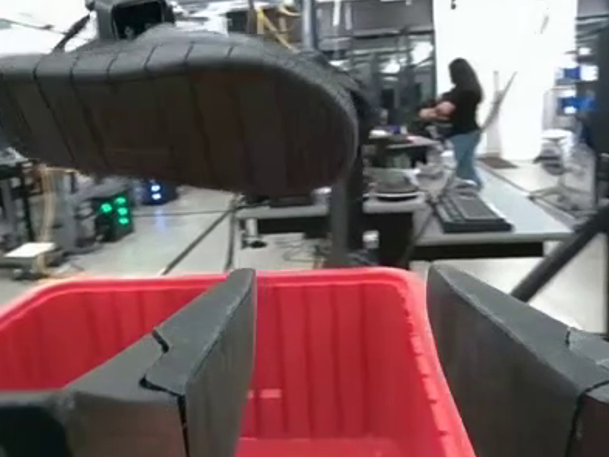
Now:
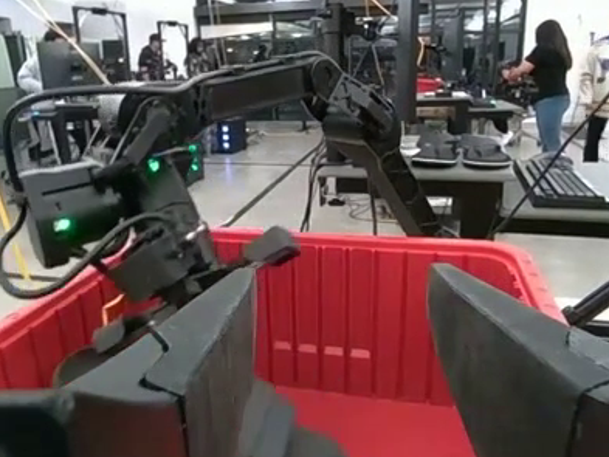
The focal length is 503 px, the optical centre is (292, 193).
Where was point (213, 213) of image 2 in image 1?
[147, 263]
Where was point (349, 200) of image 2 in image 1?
[276, 242]
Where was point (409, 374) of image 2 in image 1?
[320, 408]
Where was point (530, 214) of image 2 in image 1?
[440, 240]
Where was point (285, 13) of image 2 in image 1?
hidden
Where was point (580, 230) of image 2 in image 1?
[486, 251]
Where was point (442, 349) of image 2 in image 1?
on the gripper
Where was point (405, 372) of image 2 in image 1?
[315, 407]
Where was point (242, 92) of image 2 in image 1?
moved
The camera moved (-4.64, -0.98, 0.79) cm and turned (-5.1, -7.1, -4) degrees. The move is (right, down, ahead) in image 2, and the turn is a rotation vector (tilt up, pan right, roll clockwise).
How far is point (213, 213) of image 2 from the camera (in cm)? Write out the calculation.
Same point in image 1: (147, 263)
Lens distortion: small
Without the rotation = (147, 263) rotated by (5.1, 7.1, 4) degrees = (211, 209)
Shift in y = 209 - 213 = -4 px, too small to triangulate
Depth by eye ≈ 385.8 cm
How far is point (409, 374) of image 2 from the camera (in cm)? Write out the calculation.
Same point in image 1: (320, 408)
Lens distortion: small
Without the rotation = (320, 408) rotated by (5.1, 7.1, 4) degrees = (368, 363)
Shift in x = 368 - 409 = -41 px
Pixels from centre = 368 - 292 = 76 px
Depth = (focal length * move right - pixels from centre * move ahead) / shift = (503 * (-4.64) - 76 * 0.79) / (-41) = (-2333.92 - 60.04) / (-41) = -2393.96 / (-41) = 58.4 cm
